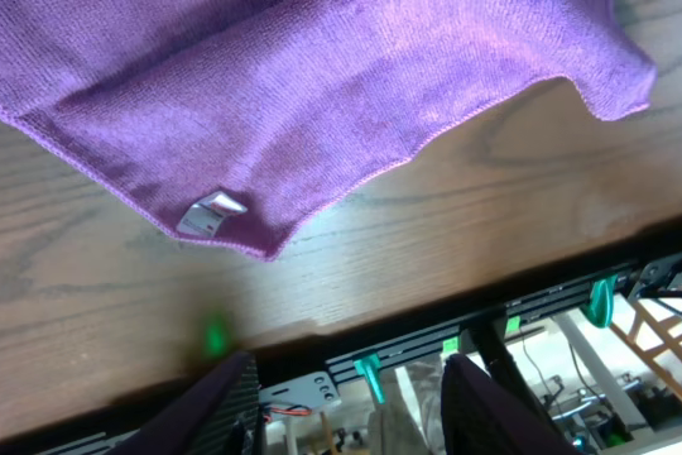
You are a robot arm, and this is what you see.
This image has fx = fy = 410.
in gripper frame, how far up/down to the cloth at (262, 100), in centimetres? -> 4.2 up
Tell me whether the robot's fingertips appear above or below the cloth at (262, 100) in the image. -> below
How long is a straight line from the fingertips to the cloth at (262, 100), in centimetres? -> 13.6
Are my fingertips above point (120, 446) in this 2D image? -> yes
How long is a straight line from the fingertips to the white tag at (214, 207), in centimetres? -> 15.9
